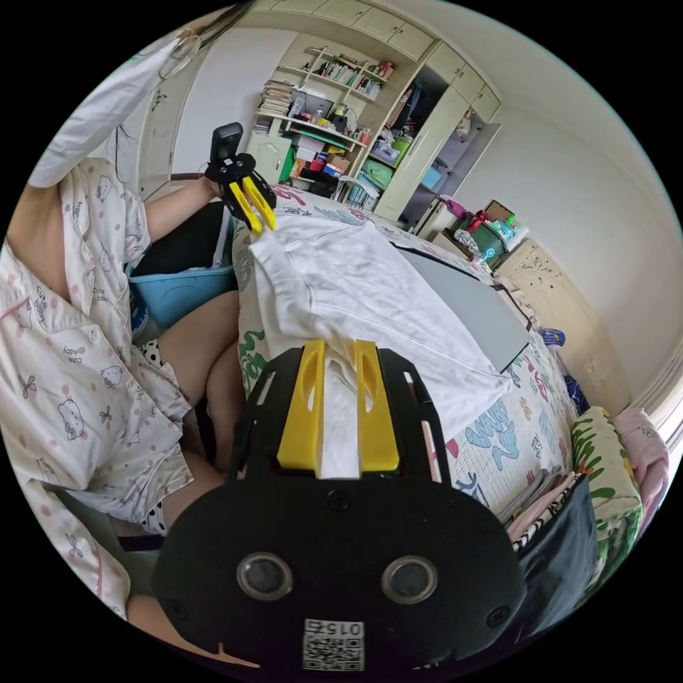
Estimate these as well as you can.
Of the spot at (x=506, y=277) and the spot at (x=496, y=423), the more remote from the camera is the spot at (x=506, y=277).
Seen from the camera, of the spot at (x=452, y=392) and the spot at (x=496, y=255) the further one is the spot at (x=496, y=255).
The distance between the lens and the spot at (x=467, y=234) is 2.07 m.
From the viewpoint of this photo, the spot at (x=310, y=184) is 2.60 m away.
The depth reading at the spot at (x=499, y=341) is 0.66 m.
